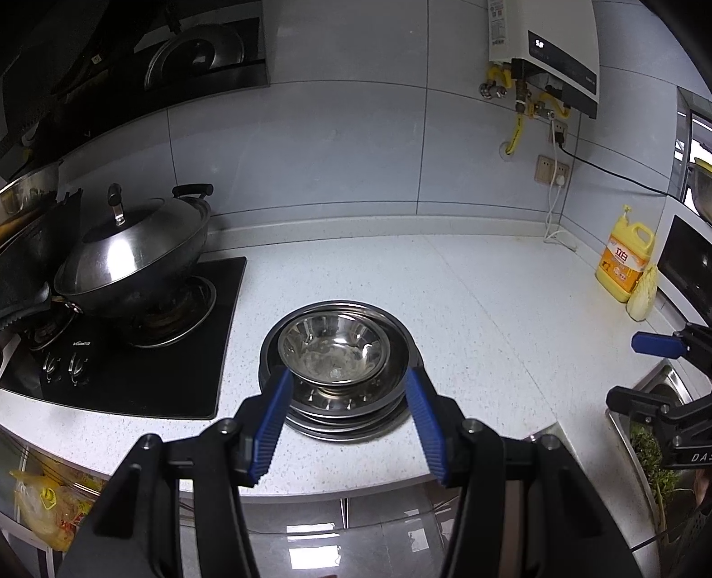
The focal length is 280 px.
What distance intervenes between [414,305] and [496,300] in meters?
0.174

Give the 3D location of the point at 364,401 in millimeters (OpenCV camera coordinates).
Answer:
(9, 114, 268)

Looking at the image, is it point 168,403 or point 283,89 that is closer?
point 168,403

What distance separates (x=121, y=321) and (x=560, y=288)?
2.988ft

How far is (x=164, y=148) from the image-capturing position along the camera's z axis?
1.530 ft

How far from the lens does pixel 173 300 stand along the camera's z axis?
1.342 ft

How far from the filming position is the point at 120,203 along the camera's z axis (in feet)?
0.964

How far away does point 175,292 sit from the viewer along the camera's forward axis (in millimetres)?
406

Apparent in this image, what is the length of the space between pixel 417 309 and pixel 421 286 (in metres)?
0.072

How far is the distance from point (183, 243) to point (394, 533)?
1.052m

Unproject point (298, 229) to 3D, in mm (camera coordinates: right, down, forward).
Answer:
(-137, -144, 647)

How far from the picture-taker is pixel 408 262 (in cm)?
59.2

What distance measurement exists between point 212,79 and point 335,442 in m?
0.664

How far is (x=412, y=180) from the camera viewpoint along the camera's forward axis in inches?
25.21

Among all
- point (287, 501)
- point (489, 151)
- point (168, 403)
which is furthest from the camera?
point (489, 151)

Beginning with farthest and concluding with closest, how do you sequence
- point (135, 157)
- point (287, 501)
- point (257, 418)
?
point (135, 157), point (287, 501), point (257, 418)

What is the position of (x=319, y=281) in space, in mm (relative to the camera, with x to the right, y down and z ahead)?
(-69, -13, 524)

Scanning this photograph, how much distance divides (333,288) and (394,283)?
11.6cm

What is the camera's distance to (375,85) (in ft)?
1.607

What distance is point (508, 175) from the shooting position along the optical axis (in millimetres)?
664

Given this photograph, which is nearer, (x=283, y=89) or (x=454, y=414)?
(x=454, y=414)

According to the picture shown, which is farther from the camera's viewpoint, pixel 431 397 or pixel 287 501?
pixel 287 501

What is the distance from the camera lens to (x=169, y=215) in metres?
0.349
